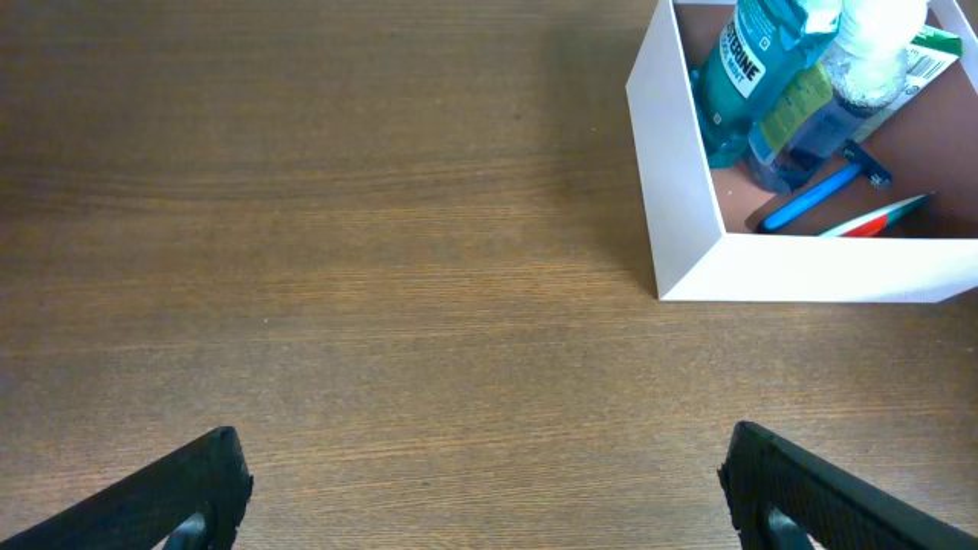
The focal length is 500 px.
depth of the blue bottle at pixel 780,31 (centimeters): 26.8
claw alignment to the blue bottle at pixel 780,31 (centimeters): 15.9 to the right, then 7.4 up
